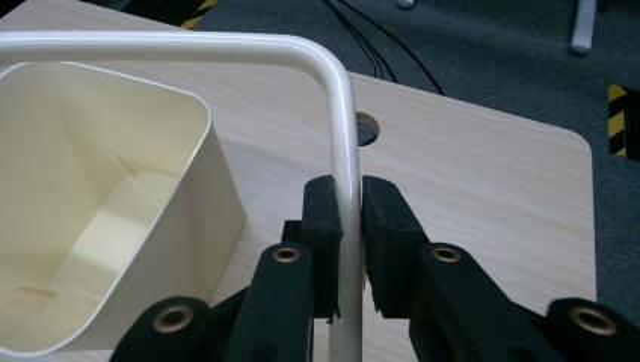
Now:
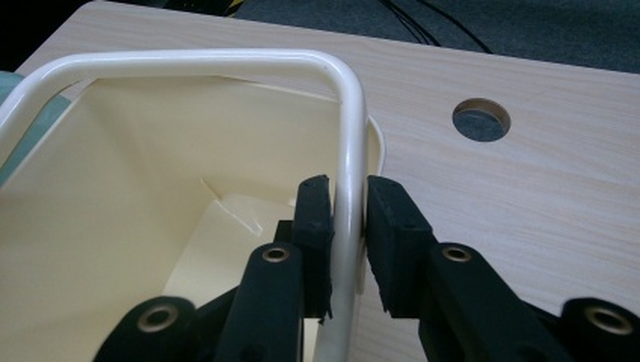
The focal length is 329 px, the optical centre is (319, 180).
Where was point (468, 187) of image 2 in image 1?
hidden
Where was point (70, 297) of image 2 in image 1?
out of view
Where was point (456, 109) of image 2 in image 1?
hidden
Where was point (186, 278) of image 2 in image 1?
[95, 235]
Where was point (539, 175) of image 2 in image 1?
[391, 174]
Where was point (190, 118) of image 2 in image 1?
[101, 103]
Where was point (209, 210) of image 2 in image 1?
[123, 183]
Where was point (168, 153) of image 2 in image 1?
[84, 129]
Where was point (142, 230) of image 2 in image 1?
[57, 189]
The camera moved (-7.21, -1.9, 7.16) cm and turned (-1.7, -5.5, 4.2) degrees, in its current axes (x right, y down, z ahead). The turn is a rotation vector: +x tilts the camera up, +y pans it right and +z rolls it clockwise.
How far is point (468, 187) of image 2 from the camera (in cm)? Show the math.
Match in image 1: hidden, so can't triangulate
Depth ≈ 26.8 cm
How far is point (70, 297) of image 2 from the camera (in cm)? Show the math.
Match in image 1: out of view, so can't triangulate
Depth ≈ 17.7 cm
